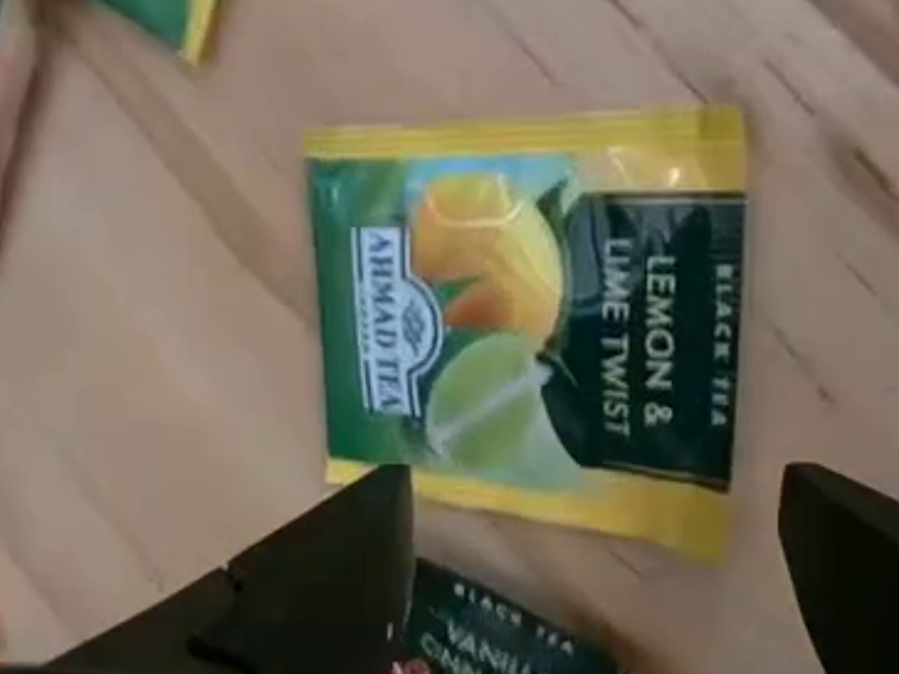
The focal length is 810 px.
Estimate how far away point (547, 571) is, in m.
0.142
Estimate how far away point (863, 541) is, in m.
0.085
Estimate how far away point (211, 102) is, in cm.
15.2
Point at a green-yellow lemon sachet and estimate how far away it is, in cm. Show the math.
Pixel: (529, 240)
Edge pixels: (526, 122), (526, 514)
Size in the image = 514 - 122 = 392 px
Real size ≈ 6.5 cm
Depth = focal length · real size / size in the image = 810 · 6.5 / 392 = 13.4 cm
